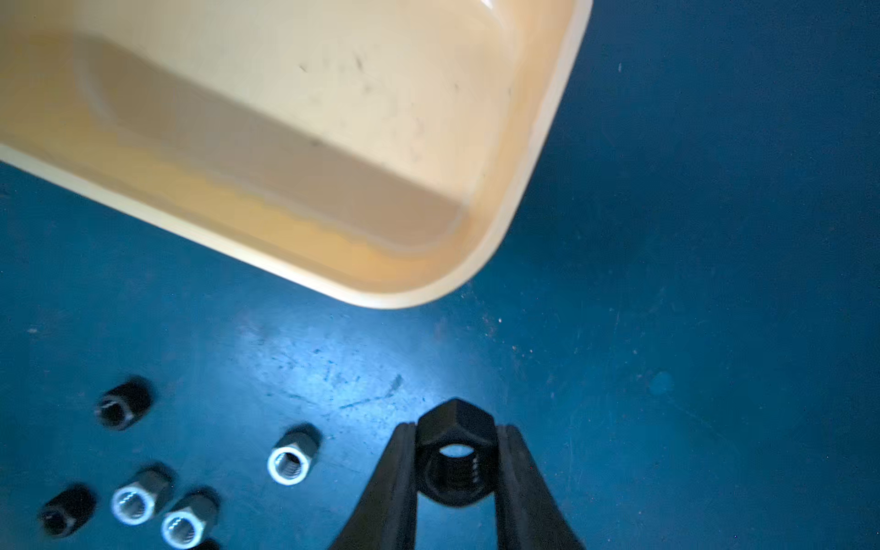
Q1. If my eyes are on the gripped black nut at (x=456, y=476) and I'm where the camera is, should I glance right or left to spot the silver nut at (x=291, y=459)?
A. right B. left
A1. B

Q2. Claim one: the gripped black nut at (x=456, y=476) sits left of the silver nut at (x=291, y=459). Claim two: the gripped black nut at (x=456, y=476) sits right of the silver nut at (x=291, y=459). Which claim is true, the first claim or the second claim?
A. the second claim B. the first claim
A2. A

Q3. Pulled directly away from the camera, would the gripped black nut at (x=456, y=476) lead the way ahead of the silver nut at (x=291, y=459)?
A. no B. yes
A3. A

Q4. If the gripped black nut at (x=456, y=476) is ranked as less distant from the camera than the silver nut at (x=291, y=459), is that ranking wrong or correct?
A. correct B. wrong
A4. A

